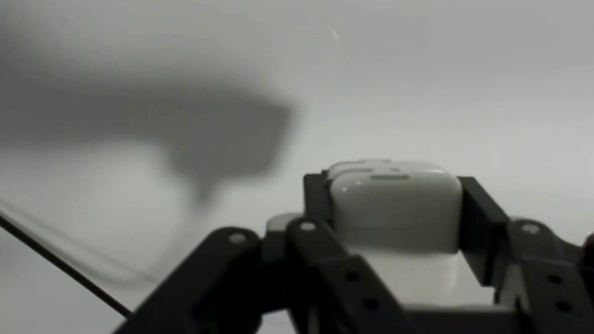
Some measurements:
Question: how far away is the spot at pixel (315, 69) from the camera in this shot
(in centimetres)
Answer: 22.1 centimetres

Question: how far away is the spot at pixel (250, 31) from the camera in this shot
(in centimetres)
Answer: 20.5 centimetres

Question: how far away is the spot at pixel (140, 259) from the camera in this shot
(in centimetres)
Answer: 26.3 centimetres

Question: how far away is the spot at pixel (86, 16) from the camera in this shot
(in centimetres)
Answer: 18.8 centimetres

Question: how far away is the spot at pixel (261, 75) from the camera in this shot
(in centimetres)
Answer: 21.7 centimetres

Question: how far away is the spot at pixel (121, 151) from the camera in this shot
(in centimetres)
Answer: 22.4 centimetres

